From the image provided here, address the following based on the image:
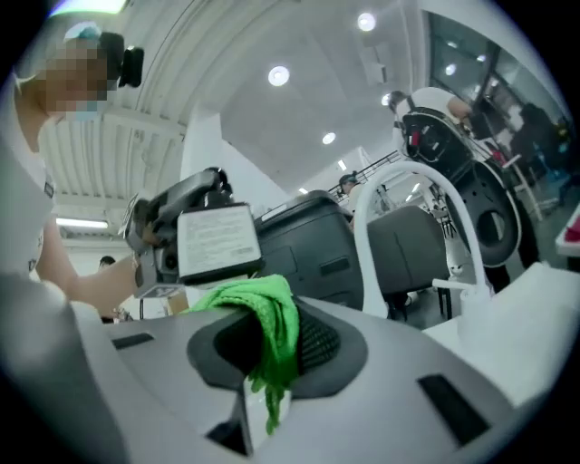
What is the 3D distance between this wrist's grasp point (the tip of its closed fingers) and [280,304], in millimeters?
16

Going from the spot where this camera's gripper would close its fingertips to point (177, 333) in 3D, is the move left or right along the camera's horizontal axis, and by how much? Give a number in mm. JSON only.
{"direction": "left", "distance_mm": 42}

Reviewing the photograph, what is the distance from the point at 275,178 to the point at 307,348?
20.571 ft

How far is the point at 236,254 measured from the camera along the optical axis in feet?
0.34

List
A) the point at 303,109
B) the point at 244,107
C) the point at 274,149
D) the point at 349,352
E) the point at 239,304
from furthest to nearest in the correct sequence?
the point at 274,149 > the point at 303,109 > the point at 244,107 > the point at 239,304 > the point at 349,352

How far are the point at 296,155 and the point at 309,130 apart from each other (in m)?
1.07

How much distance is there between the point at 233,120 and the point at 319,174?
417.2 centimetres

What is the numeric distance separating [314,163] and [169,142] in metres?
5.41

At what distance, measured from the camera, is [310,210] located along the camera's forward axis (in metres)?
0.58

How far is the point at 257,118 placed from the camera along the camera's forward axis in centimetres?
339.3

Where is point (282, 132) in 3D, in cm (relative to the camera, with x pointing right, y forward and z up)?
(-2.0, 402.2, 332.3)

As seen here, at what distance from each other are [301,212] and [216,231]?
50.4cm

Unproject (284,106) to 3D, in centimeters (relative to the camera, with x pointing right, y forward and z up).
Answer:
(3.6, 321.3, 369.7)

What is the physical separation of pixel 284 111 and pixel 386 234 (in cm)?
463.6

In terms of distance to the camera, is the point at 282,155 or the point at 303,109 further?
the point at 282,155

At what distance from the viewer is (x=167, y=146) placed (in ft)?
4.13

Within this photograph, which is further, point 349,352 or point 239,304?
point 239,304

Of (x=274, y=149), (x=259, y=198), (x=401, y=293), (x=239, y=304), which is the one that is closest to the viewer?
(x=239, y=304)

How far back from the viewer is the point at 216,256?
9.9 cm

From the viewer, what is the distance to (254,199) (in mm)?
2472

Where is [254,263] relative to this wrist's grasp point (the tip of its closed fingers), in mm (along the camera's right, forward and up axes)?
(-16, 1, 27)

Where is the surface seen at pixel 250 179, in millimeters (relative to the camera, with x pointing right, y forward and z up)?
(-660, 2657, 1054)

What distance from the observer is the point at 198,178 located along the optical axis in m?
0.13

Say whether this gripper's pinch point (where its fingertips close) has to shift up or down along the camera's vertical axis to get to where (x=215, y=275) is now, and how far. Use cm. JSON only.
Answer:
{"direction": "up", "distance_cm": 2.0}

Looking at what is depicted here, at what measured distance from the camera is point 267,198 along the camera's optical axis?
282.2 centimetres

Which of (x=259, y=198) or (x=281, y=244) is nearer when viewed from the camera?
(x=281, y=244)

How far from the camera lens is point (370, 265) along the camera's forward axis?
13.6cm
